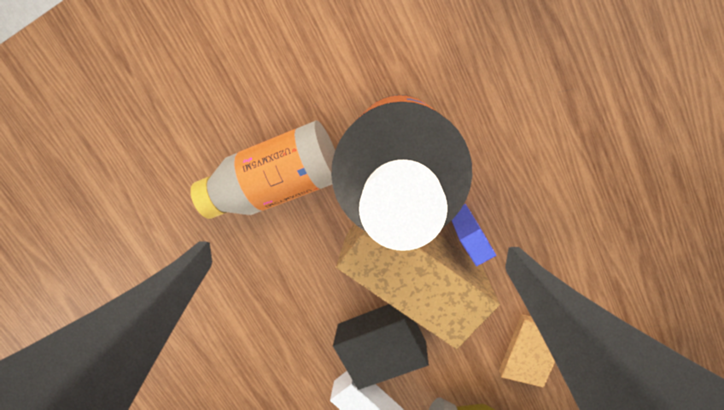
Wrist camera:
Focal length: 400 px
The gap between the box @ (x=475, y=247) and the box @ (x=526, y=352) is 9 cm.
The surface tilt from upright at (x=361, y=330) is 1 deg.
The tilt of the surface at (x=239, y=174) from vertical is 66 deg.
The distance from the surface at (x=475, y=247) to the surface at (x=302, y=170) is 13 cm.
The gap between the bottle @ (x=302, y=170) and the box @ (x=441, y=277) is 3 cm.
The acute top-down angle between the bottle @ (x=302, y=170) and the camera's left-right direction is 22 deg.
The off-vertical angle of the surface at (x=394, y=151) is 30 deg.
